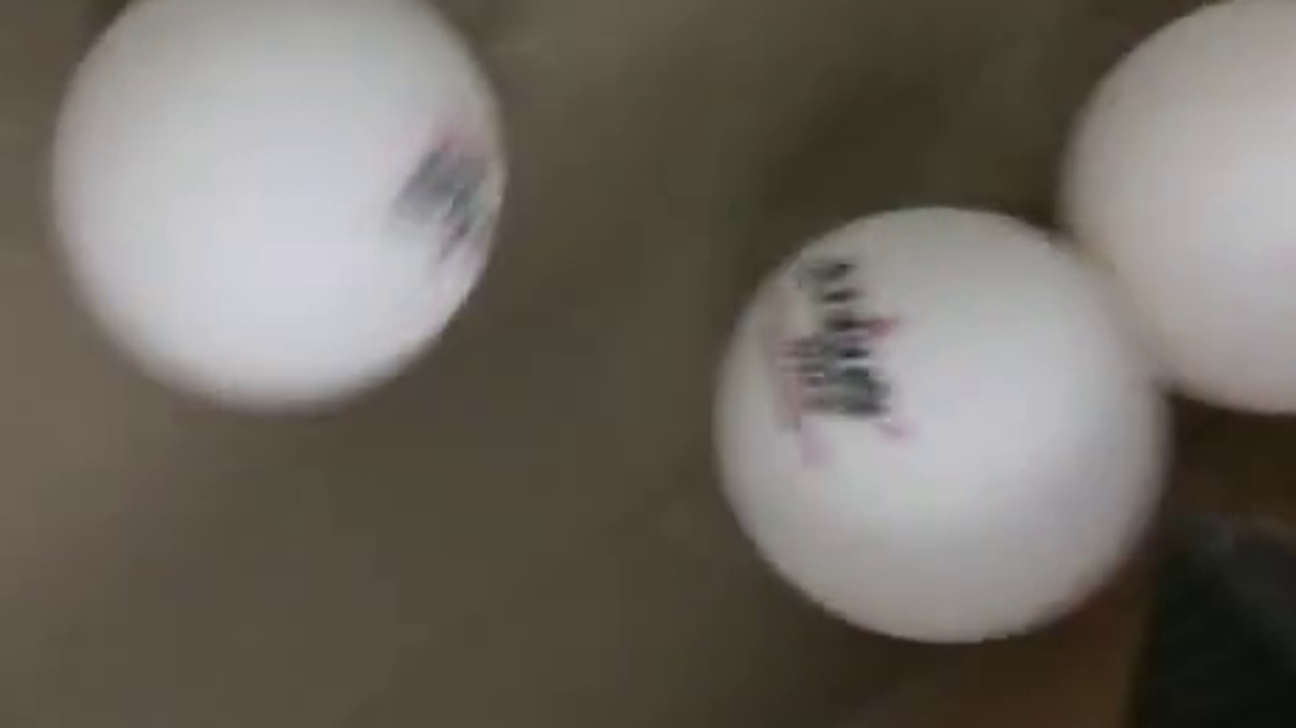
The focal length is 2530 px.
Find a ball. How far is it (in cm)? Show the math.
Position in the image: (940, 394)
Edges: (838, 232), (1034, 624)
Size in the image = sqrt((1034 - 838)**2 + (624 - 232)**2) = 438 px
Physical size ~ 4.1 cm
Depth = focal length * physical size / size in the image = 2530 * 4.1 / 438 = 23.7 cm
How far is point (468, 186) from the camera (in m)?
0.226
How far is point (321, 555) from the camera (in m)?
0.252
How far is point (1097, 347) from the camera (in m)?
0.241
